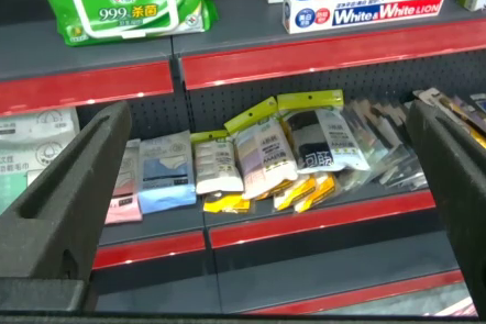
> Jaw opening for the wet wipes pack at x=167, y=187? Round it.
11 centimeters
